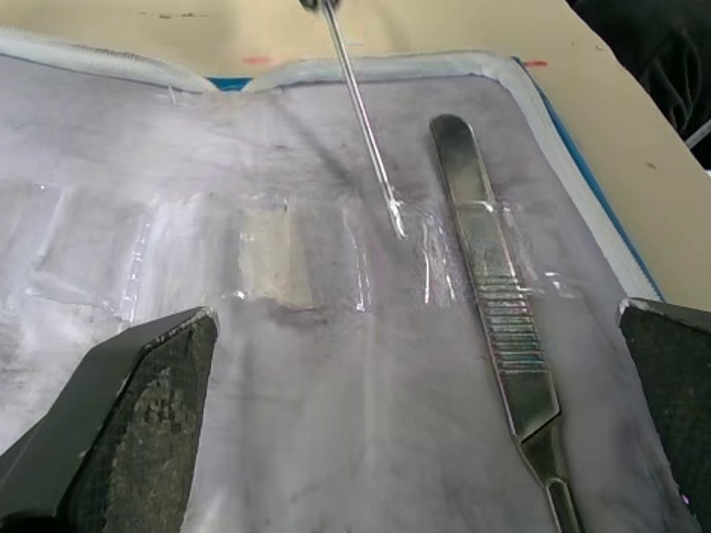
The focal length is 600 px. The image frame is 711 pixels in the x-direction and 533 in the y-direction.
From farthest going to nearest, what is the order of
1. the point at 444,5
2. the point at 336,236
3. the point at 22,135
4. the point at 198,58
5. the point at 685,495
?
the point at 444,5 > the point at 198,58 > the point at 22,135 > the point at 336,236 > the point at 685,495

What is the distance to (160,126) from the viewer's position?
162 millimetres

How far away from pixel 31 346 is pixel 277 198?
0.06m

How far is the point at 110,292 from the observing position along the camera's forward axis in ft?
0.38

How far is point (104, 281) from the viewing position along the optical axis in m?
0.12

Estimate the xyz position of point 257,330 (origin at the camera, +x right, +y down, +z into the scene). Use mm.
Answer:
(-18, 12, 111)

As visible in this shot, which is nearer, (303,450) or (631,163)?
(303,450)

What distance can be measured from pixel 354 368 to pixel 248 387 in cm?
1.8

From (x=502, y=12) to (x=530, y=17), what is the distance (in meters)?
0.01

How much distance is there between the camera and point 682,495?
3.48 inches

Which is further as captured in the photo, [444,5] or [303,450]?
[444,5]

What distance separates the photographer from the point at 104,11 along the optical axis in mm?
229

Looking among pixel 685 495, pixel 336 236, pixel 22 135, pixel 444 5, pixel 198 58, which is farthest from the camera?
pixel 444 5

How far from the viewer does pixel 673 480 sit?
90 millimetres

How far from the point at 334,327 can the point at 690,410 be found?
0.194 ft

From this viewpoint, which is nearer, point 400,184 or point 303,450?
point 303,450

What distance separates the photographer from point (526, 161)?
14.8cm

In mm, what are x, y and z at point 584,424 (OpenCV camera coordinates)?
(37, 25, 96)

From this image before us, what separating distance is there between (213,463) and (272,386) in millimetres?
16

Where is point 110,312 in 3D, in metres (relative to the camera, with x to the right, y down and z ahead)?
(-0.046, 0.009, 0.113)

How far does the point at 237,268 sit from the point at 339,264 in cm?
2.1

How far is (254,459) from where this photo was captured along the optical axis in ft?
0.30

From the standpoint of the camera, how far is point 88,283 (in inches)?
4.66
